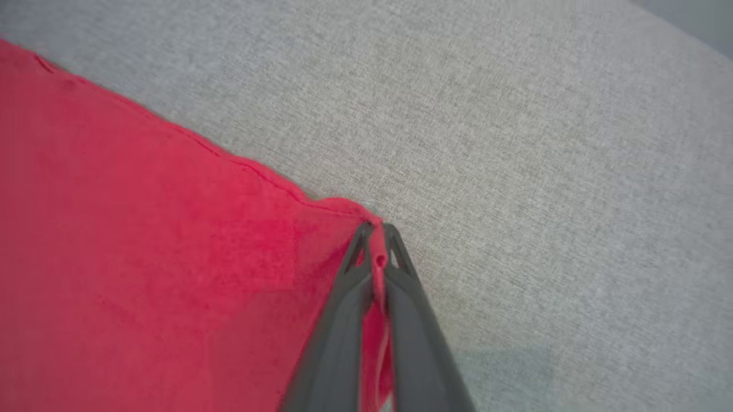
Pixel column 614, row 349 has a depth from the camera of 12 centimetres.
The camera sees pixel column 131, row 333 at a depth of 11 centimetres.
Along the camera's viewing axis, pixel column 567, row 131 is 14 centimetres out.
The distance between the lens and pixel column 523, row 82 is 14 centimetres.
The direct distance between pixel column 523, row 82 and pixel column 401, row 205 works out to 9 centimetres.
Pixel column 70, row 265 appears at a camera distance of 12 centimetres.
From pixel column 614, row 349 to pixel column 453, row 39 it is 17 centimetres.
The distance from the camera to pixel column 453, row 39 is 14 centimetres.
